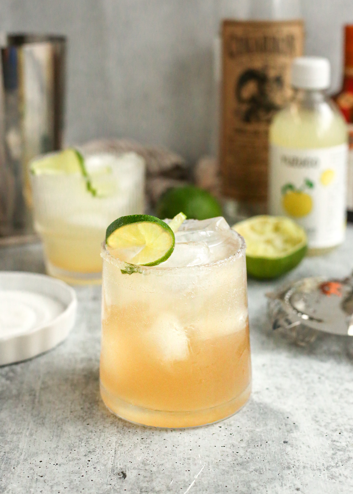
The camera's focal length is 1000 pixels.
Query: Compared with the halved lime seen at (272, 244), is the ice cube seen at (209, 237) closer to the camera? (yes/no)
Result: yes
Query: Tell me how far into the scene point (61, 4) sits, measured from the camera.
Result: roughly 911 millimeters
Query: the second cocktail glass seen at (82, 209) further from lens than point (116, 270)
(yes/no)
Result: yes
